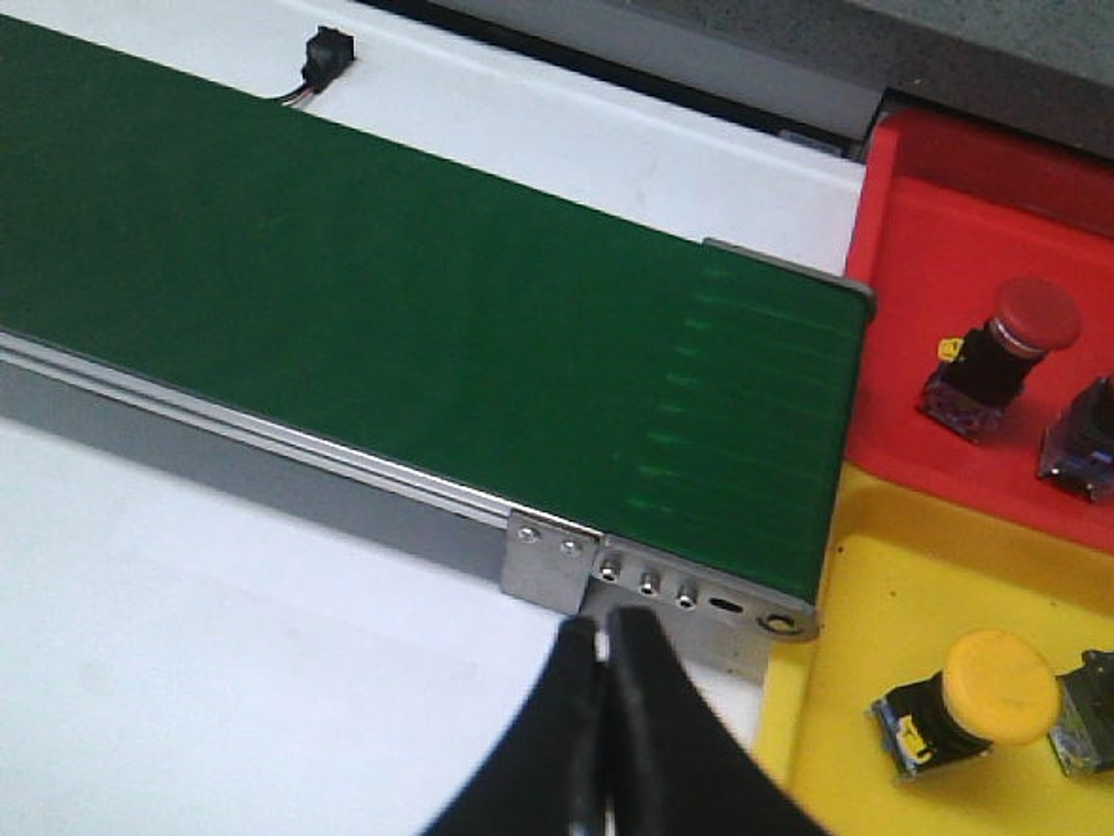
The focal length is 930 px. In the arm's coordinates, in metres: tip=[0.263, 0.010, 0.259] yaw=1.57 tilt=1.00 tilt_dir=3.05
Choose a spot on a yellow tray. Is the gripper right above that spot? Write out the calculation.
Yellow tray: pixel (997, 831)
Spot straight below the gripper: below the image
Error right in the image ~ 0.172 m
Error up in the image ~ 0.042 m
Image right, in the arm's axes = (cos(yaw), sin(yaw)) = (cos(1.57), sin(1.57)) = (0.001, 1.000)
Image up, in the arm's axes = (-sin(yaw), cos(yaw)) = (-1.000, 0.001)
Move = error right * image right + error up * image up = 0.172 * (0.001, 1.000) + 0.042 * (-1.000, 0.001) = (-0.042, 0.172) m
Target = tip + move = (0.263, 0.010) + (-0.042, 0.172) = (0.221, 0.182) m
Distance to move = sqrt((-0.042)**2 + 0.172**2) = 0.177 m
Lined up (within 0.02 m)? 0.177 >= 0.02, so no
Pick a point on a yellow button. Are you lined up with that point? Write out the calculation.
Yellow button: pixel (997, 685)
Spot straight below the gripper: below the image
Error right in the image ~ 0.143 m
Error up in the image ~ 0.067 m
Image right, in the arm's axes = (cos(yaw), sin(yaw)) = (cos(1.57), sin(1.57)) = (0.001, 1.000)
Image up, in the arm's axes = (-sin(yaw), cos(yaw)) = (-1.000, 0.001)
Move = error right * image right + error up * image up = 0.143 * (0.001, 1.000) + 0.067 * (-1.000, 0.001) = (-0.067, 0.143) m
Target = tip + move = (0.263, 0.010) + (-0.067, 0.143) = (0.196, 0.153) m
Distance to move = sqrt((-0.067)**2 + 0.143**2) = 0.158 m
Lined up (within 0.02 m)? 0.158 >= 0.02, so no
